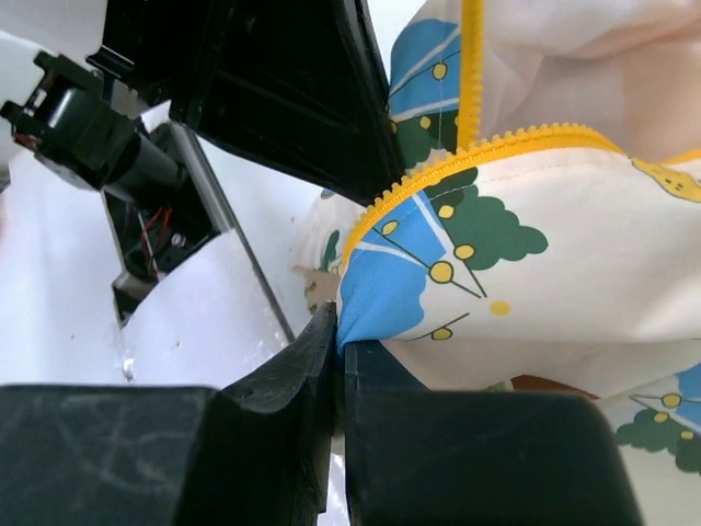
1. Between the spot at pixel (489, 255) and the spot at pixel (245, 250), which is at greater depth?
The spot at pixel (245, 250).
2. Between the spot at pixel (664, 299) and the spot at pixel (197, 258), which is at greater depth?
The spot at pixel (197, 258).
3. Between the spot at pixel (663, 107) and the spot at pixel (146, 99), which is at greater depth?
The spot at pixel (663, 107).
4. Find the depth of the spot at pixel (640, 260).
4.4 inches.
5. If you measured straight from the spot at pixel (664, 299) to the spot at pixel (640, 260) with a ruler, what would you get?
0.6 inches.
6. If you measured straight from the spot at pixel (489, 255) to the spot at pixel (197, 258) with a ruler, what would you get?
13.4 inches.
